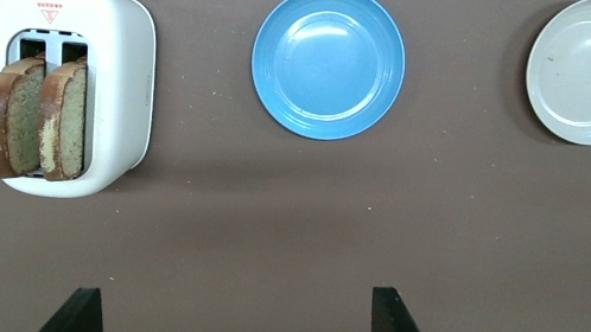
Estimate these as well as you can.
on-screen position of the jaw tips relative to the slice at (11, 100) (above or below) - below
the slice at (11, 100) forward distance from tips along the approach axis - 0.237 m
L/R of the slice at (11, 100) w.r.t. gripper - left
